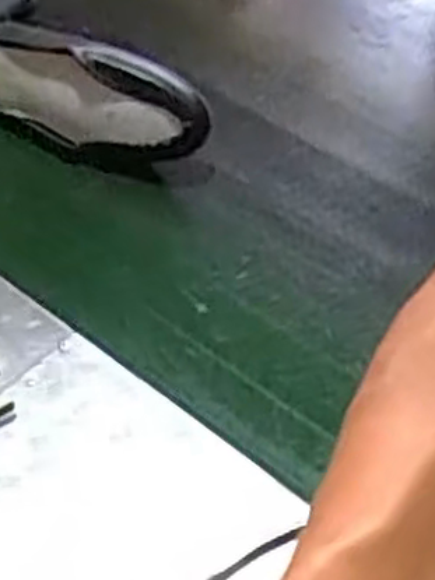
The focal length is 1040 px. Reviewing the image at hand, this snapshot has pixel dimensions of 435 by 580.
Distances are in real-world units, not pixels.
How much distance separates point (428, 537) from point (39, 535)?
40.9 centimetres

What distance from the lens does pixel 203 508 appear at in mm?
707

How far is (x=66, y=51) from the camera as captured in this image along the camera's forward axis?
36.32 inches

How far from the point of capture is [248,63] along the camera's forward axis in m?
1.120

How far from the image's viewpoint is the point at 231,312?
2.800 feet

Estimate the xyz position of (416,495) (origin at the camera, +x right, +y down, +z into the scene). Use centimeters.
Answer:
(6.3, 6.6, 33.1)

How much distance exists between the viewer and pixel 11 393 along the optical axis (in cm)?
77.2

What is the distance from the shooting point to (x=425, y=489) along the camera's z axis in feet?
1.095

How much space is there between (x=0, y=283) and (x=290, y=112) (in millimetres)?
348

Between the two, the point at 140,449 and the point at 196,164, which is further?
the point at 196,164

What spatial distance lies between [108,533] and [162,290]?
0.791 ft

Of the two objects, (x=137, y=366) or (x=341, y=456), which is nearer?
(x=341, y=456)

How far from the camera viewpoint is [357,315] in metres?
0.853

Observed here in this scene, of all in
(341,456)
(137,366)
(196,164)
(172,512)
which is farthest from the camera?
(196,164)

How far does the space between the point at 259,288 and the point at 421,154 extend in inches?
9.33

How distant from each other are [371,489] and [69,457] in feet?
1.423

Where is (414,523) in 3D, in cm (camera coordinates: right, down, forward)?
(6.3, 7.4, 33.0)

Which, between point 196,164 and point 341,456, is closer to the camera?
point 341,456

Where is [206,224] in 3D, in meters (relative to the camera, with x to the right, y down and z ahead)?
(-0.010, -0.058, 0.929)

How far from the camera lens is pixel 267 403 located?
0.791m

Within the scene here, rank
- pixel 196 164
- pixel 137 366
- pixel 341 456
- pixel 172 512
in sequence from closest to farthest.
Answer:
pixel 341 456 < pixel 172 512 < pixel 137 366 < pixel 196 164

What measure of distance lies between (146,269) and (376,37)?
1.453 ft

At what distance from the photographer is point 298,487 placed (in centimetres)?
72.6
